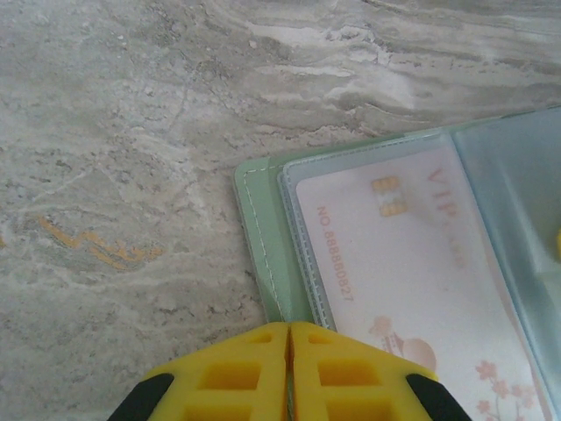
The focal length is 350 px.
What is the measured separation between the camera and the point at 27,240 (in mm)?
89

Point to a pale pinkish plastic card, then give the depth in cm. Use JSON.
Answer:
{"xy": [395, 255], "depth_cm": 10.1}

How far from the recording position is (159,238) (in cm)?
9.6

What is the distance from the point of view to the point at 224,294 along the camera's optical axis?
3.78 inches

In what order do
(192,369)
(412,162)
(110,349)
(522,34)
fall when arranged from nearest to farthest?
(192,369) < (110,349) < (412,162) < (522,34)

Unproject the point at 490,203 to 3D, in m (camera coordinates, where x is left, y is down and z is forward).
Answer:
(-0.069, -0.003, 0.114)

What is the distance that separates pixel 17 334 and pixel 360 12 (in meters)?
0.15

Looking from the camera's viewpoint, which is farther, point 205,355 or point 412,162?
point 412,162

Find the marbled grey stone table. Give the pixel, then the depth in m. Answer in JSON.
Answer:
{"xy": [131, 132], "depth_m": 0.100}

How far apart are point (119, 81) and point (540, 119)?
0.15 m

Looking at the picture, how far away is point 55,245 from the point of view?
0.09m

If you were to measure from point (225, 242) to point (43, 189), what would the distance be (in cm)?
5.1

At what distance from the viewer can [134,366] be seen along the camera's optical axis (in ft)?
0.29

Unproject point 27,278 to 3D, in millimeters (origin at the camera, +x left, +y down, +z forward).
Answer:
(66, 17, 87)

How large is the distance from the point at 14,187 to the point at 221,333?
68 millimetres

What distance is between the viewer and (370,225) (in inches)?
4.03

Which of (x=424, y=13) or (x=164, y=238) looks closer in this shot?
(x=164, y=238)

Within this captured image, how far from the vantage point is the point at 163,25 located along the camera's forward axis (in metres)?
0.11

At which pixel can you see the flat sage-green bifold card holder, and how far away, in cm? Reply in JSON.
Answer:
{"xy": [259, 229], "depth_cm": 10.0}

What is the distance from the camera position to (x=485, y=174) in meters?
0.12
